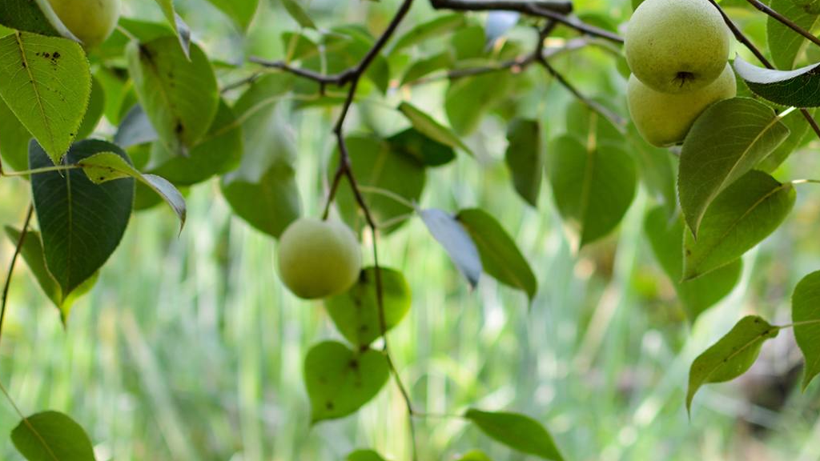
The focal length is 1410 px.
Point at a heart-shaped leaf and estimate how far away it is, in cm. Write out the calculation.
Position in the image: (78, 213)
Edges: (75, 144), (79, 285)
Size in the image = √((79 − 75)² + (285 − 144)²) = 141 px
Actual size ≈ 11.4 cm
Distance from the camera = focal length × actual size / size in the image = 1410 × 11.4 / 141 = 114.0 cm
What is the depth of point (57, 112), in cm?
102.7
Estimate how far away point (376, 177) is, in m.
1.684
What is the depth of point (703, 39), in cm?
95.8
